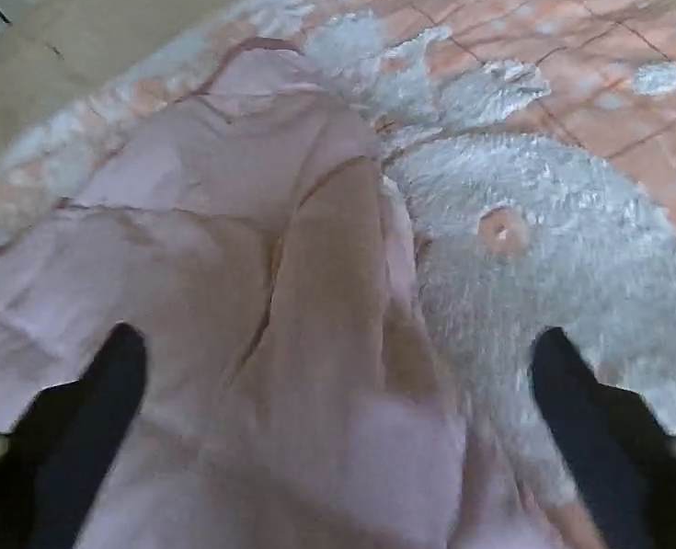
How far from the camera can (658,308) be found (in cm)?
17.6

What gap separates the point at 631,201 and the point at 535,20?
0.141 m

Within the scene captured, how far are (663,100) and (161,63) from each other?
411 millimetres

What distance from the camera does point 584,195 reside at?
216 mm

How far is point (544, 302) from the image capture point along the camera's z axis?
202mm

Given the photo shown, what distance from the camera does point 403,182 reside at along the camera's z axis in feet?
0.879

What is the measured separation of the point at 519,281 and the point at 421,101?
127mm

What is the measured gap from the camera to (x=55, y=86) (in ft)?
2.168

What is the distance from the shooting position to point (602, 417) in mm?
80

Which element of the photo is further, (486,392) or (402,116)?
(402,116)

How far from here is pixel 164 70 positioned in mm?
448

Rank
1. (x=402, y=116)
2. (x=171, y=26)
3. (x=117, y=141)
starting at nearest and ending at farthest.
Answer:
(x=402, y=116) → (x=117, y=141) → (x=171, y=26)

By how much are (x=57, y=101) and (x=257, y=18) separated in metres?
0.332

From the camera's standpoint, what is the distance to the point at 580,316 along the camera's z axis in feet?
0.628

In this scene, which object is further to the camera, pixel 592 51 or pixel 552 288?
pixel 592 51

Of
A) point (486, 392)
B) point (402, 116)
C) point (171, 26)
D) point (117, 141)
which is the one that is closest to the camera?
point (486, 392)

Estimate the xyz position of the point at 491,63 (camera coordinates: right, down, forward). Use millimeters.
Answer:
(84, -112, 282)

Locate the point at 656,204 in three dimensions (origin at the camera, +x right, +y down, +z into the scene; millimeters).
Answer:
(125, -24, 196)

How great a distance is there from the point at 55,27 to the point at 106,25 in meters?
0.285

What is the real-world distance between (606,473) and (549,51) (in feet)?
0.825

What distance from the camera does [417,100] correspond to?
0.294 m

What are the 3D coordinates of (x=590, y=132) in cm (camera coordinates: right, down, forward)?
(11.4, -6.0, 22.9)
